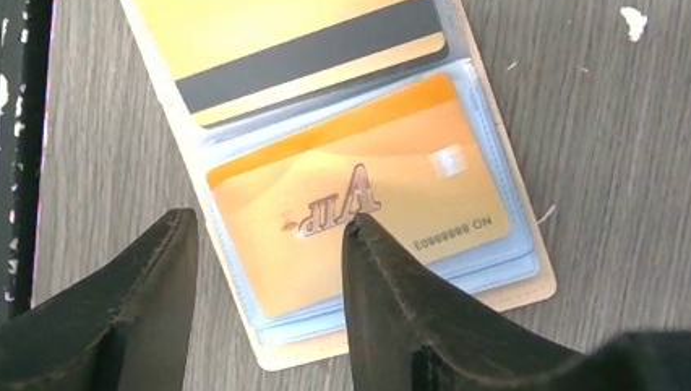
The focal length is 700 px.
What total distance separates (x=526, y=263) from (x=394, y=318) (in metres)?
0.144

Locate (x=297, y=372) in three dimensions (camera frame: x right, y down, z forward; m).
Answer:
(-0.017, 0.062, 0.251)

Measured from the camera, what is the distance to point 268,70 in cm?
21.8

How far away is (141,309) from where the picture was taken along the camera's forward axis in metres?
0.090

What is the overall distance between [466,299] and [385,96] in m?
0.129

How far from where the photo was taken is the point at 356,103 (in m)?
0.220

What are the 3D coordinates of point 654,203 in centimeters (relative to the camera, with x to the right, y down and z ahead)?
(9.4, 0.2, 22.6)

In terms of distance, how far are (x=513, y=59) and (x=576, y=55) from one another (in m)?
0.019

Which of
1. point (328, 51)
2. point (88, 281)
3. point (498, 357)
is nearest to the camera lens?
point (498, 357)

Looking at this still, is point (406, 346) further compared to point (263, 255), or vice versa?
point (263, 255)

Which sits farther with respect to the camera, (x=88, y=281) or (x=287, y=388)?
(x=287, y=388)

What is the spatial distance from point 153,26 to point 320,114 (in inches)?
2.37

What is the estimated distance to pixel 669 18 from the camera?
21.4 centimetres

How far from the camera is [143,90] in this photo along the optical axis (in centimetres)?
23.7

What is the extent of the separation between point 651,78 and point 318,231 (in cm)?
11.2

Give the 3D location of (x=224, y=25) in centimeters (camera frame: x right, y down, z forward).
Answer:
(-3.8, -5.3, 21.2)

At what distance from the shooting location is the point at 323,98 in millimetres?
221

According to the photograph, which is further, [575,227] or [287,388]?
[287,388]

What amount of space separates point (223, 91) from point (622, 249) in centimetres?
13.5

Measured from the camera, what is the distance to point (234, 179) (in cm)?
23.0

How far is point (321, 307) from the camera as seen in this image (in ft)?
0.781

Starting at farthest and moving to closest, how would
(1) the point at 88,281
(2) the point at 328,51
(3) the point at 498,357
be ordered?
(2) the point at 328,51
(1) the point at 88,281
(3) the point at 498,357

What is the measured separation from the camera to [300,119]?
0.224 metres
